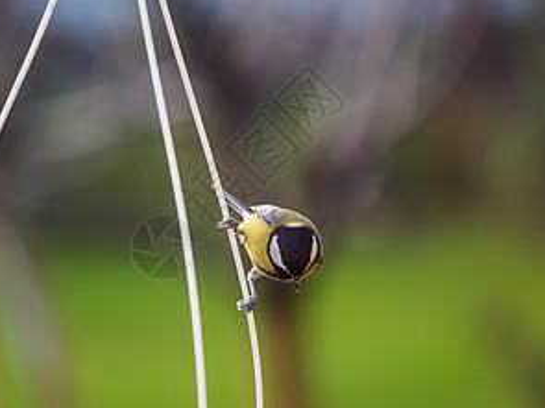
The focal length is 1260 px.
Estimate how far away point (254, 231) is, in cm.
59.5
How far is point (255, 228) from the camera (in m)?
0.59
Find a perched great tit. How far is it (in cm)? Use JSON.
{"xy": [274, 244], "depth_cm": 57.9}
